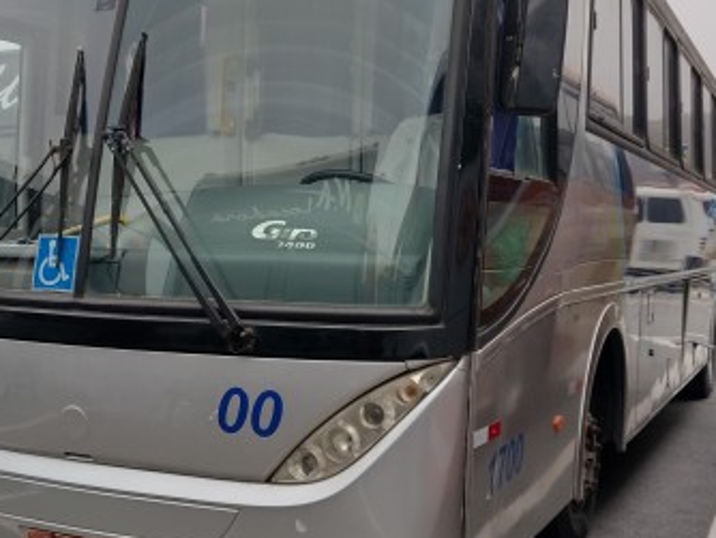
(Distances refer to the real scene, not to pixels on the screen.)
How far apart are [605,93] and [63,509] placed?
319cm

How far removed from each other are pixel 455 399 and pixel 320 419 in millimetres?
397

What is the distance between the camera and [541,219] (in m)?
4.01

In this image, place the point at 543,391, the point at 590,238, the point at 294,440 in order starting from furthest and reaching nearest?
the point at 590,238 > the point at 543,391 > the point at 294,440

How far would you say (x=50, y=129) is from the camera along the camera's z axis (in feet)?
11.9

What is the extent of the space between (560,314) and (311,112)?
153cm

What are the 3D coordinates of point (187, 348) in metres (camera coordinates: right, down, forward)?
(-0.51, 0.24, 3.23)

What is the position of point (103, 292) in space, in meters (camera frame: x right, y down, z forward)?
(-0.81, 0.07, 3.38)

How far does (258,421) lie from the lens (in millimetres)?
3161

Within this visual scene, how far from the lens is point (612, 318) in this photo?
530 centimetres

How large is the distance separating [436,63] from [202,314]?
104cm

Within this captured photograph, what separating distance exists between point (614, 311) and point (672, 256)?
206 centimetres

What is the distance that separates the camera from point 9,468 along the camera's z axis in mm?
3498

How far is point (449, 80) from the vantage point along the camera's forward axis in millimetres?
3238

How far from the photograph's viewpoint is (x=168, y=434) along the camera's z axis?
3.26 metres

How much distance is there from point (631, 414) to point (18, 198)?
12.2 ft

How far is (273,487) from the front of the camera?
3.16 metres

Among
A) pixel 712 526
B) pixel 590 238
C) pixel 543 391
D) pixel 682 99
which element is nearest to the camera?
pixel 543 391

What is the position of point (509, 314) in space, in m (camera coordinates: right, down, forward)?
(0.50, 0.15, 3.60)

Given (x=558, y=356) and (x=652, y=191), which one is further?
(x=652, y=191)

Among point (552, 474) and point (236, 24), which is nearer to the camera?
point (236, 24)

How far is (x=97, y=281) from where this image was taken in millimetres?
3400

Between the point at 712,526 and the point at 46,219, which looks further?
the point at 712,526
